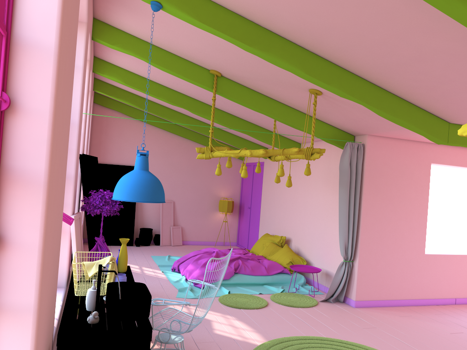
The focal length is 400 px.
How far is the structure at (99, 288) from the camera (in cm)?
328.5
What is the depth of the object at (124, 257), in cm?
469.6
